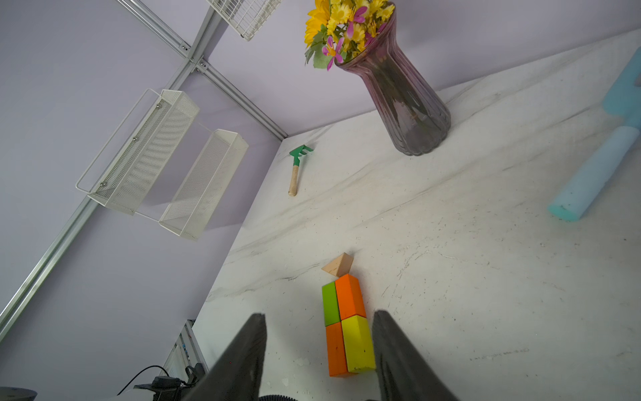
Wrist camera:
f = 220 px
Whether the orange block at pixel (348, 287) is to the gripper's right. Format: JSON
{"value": true}
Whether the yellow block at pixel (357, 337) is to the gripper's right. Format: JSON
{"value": true}
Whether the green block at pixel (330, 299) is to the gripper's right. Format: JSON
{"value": true}
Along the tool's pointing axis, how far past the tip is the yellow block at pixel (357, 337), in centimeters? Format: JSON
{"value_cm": 13.6}
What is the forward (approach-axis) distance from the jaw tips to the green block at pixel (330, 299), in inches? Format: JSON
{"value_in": 7.8}
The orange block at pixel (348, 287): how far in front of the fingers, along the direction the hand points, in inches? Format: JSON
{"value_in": 7.8}
